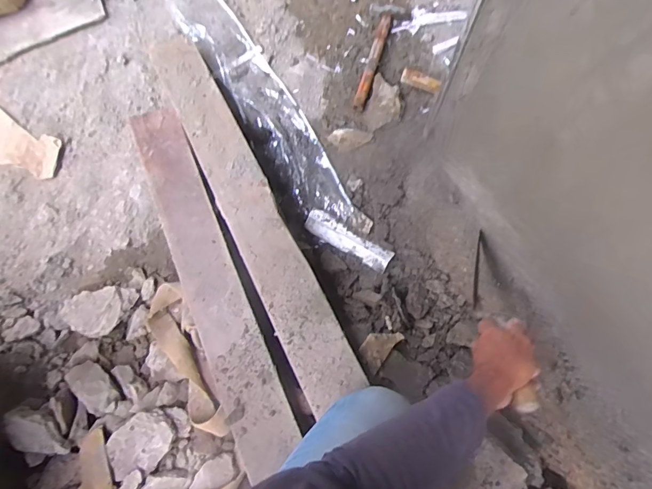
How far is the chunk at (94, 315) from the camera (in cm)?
97.4
